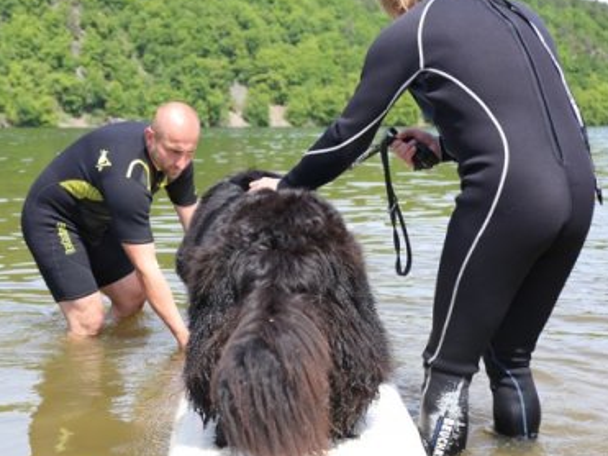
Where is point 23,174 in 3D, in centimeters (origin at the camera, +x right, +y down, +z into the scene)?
(-674, -129, 2084)

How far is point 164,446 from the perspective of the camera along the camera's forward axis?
389 centimetres

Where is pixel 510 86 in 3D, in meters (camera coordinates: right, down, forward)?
(0.73, -0.50, 3.24)

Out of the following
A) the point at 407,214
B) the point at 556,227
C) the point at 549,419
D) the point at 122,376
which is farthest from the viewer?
the point at 407,214

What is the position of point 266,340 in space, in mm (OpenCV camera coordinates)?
(-118, 351, 2746)

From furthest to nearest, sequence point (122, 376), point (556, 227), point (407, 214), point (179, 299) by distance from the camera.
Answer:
point (407, 214)
point (179, 299)
point (122, 376)
point (556, 227)

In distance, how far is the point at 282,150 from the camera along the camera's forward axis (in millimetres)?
34764

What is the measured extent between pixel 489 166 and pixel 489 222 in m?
0.20

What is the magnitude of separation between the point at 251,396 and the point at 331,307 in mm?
549

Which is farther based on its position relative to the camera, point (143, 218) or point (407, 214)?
point (407, 214)

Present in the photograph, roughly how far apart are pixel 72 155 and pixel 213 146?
1255 inches

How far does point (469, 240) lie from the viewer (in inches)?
130

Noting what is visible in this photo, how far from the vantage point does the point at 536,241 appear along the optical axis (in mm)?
3235

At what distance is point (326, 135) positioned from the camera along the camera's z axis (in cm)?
346

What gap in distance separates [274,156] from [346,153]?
2605cm

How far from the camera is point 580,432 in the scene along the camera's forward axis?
4.10m

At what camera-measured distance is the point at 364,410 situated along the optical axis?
10.1 ft

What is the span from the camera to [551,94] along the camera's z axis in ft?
10.9

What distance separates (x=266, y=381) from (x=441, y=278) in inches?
39.7

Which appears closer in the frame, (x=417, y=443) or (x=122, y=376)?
(x=417, y=443)

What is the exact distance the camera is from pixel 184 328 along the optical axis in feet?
17.2

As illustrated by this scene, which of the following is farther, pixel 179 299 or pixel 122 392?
pixel 179 299

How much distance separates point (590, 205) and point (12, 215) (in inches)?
421
